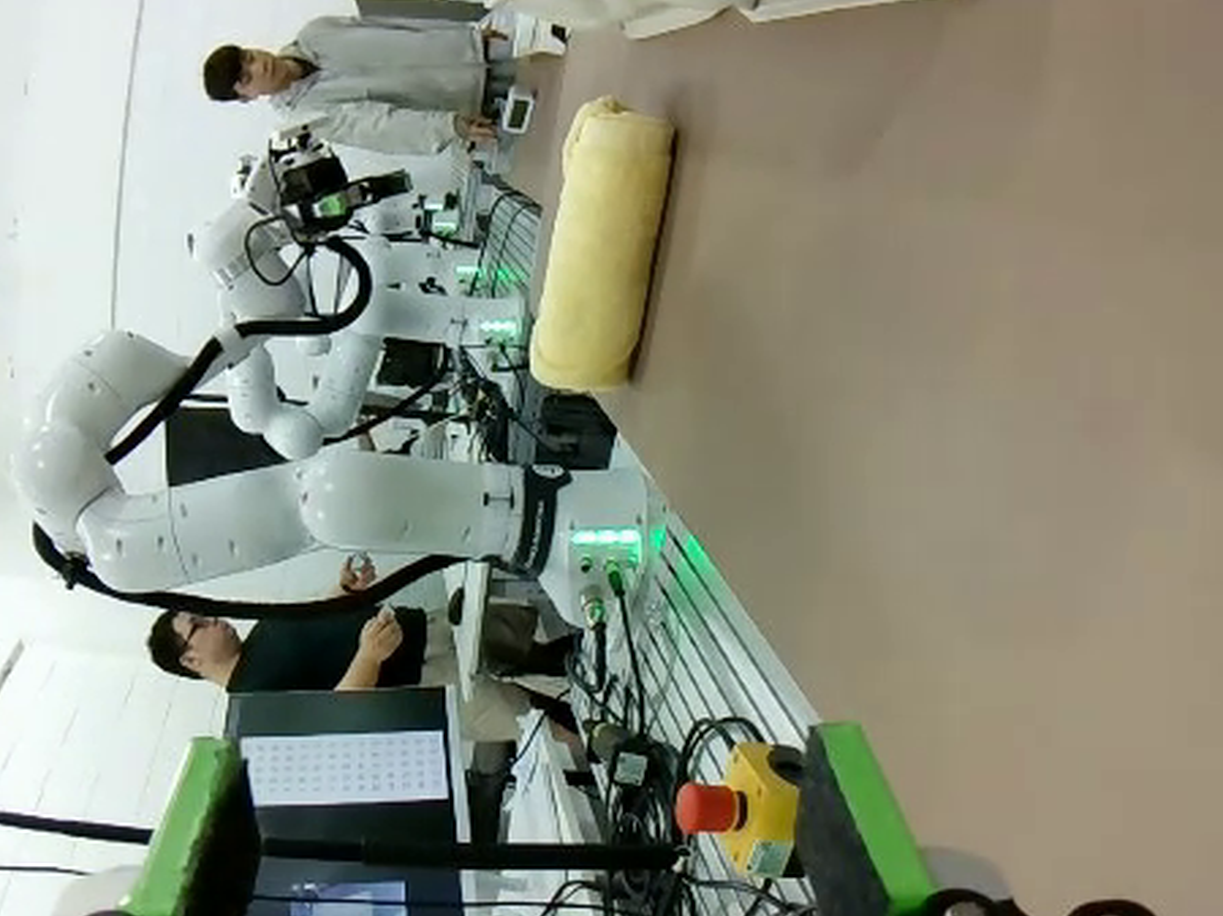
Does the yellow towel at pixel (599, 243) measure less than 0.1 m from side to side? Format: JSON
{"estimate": true}
